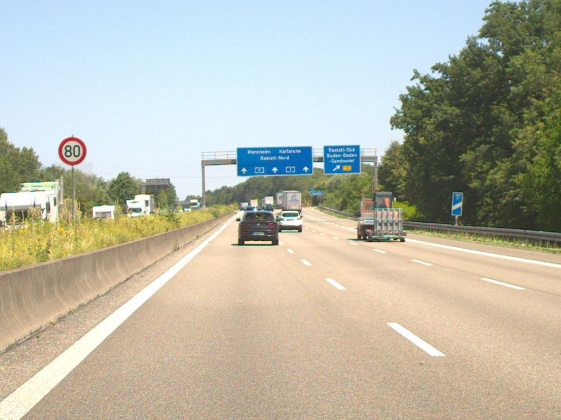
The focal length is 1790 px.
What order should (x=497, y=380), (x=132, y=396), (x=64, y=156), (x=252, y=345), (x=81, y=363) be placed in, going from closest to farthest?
1. (x=132, y=396)
2. (x=497, y=380)
3. (x=81, y=363)
4. (x=252, y=345)
5. (x=64, y=156)

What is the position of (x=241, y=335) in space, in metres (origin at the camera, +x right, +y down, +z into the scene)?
(-0.52, 1.66, 23.70)

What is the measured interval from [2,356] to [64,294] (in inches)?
309

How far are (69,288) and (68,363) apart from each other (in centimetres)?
806

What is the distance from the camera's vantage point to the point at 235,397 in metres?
15.6

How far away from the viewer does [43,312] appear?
2343 cm

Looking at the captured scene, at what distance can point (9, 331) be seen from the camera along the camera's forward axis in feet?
65.6

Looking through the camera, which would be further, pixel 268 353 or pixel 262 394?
pixel 268 353

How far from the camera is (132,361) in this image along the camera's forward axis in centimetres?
1935

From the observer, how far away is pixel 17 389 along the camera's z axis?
16203 mm

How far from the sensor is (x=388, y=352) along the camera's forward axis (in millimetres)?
20859

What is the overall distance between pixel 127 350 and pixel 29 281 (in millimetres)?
2239

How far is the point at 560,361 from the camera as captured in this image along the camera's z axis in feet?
64.2

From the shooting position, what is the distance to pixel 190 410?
14.5 m

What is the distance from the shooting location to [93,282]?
3106cm

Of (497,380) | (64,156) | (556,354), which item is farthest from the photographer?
(64,156)

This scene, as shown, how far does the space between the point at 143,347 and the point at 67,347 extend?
0.90 m

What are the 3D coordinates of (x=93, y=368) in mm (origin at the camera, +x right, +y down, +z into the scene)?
(-1929, 1625, 18395)

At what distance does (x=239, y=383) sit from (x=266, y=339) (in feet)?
20.4

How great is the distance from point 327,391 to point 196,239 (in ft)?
189

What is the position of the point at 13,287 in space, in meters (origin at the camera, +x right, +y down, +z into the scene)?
(-3.15, 0.91, 21.01)

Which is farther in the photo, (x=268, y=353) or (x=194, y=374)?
(x=268, y=353)
